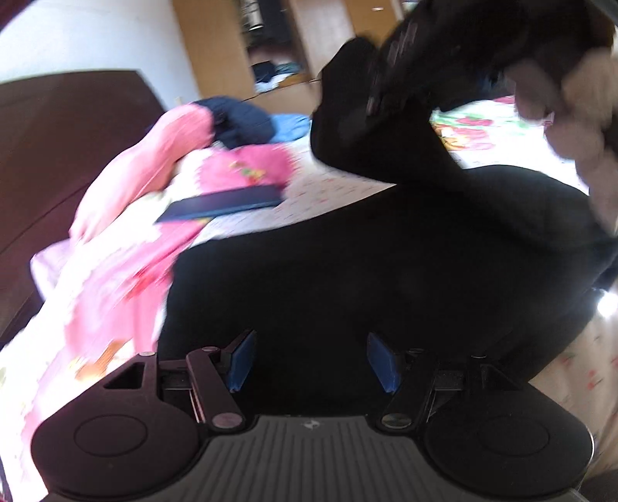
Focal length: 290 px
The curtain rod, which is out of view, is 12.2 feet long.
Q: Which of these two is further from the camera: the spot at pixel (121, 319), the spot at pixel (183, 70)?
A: the spot at pixel (183, 70)
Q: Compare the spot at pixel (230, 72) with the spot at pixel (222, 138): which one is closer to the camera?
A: the spot at pixel (222, 138)
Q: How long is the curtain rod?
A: The curtain rod is 12.2 feet long.
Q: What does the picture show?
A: A gripper with blue-tipped fingers faces a large piece of black cloth on a bed strewn with pink and patterned fabrics.
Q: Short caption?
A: Gripper over a cluttered bed
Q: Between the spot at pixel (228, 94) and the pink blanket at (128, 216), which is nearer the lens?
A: the pink blanket at (128, 216)
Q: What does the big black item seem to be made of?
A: Soft fabric
